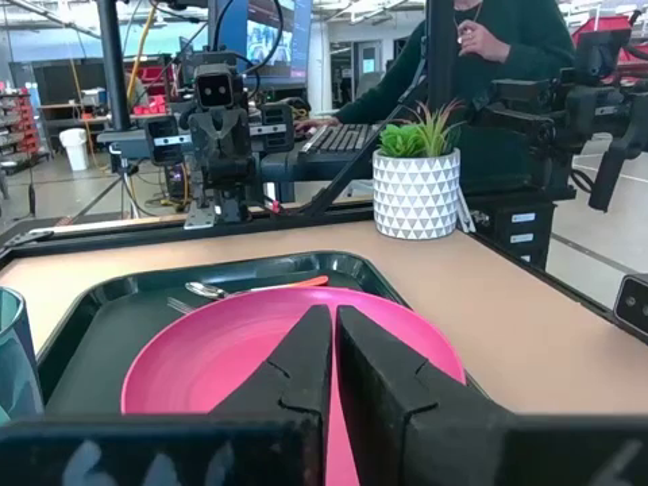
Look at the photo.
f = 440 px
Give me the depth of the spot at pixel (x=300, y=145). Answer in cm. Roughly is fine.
Estimated at 118 cm.
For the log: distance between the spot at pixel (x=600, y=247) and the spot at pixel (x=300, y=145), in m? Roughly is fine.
~2.33 m
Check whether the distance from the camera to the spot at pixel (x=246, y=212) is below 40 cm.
no
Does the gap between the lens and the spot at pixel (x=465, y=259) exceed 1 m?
no
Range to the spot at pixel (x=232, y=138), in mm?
Somewhere near 538 mm.
